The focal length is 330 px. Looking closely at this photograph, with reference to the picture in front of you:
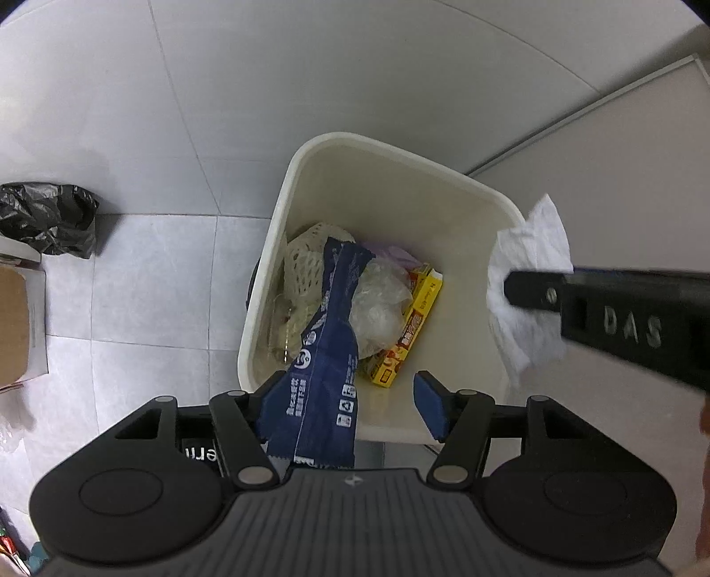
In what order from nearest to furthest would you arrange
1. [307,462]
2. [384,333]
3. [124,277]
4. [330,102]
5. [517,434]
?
[517,434]
[307,462]
[330,102]
[384,333]
[124,277]

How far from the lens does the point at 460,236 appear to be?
31.0 cm

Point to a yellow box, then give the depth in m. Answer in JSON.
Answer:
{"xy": [411, 329], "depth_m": 0.353}

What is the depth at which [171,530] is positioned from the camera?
0.04 m

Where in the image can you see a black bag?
(49, 218)

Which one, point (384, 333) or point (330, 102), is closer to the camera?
point (330, 102)

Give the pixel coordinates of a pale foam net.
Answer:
(306, 262)

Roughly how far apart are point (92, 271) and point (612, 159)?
2.635ft

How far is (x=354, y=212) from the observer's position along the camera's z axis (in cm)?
32.2

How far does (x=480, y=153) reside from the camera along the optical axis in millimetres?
310

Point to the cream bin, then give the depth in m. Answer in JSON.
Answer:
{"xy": [311, 147], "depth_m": 0.199}

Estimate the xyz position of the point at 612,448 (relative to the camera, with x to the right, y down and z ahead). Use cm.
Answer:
(6.4, 3.7, 5.5)

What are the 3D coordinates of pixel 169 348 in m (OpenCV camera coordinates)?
(-0.353, 0.096, 0.563)

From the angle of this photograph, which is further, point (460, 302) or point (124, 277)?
point (124, 277)

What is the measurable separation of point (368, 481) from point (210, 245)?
0.61 meters

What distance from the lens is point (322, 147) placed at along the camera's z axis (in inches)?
8.09

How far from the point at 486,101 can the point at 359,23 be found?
5.05 inches

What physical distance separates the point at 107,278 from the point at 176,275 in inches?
6.28

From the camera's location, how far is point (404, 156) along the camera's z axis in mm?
221

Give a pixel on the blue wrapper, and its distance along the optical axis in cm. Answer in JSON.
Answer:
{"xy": [326, 355], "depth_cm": 20.8}

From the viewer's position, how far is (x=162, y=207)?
50.5cm

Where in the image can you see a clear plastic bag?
(380, 302)

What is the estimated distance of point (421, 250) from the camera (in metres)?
0.37
